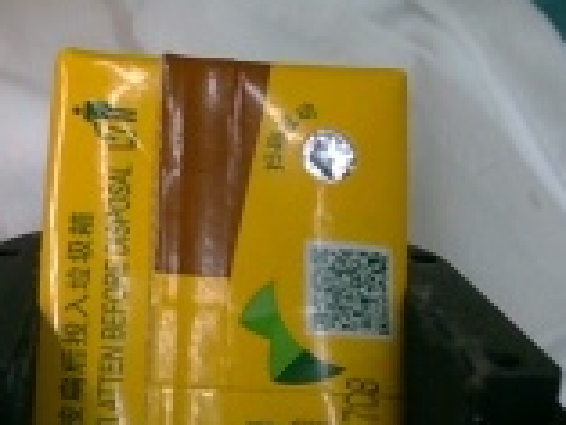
The spot at column 200, row 16 is at a depth of 8 inches.
The real-world distance between the spot at column 59, row 30 and the spot at column 502, row 149 is approximately 5 inches.
The depth of the spot at column 524, row 257 is 7 inches.
Seen from the camera, the spot at column 45, row 99 lies at a depth of 8 inches.
The estimated depth of the spot at column 59, row 30 from the camera is 9 inches.
Along the camera's viewing axis, the spot at column 502, row 149 is 7 inches out.
The spot at column 477, row 167 sits 7 inches from the camera.
